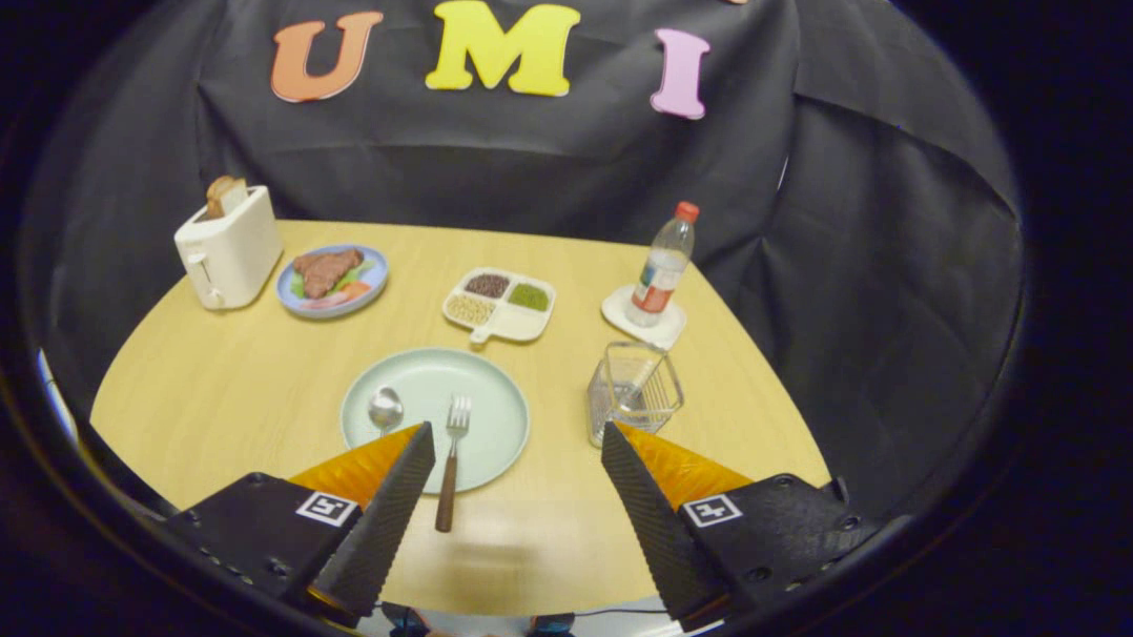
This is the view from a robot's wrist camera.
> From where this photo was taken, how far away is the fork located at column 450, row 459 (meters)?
0.283
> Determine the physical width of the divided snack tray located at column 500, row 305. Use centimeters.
16.3
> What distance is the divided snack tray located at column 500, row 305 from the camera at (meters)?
0.522
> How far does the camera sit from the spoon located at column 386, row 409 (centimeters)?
32.1
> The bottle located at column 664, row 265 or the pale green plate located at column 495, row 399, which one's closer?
pale green plate
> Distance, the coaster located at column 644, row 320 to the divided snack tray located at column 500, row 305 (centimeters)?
23.1
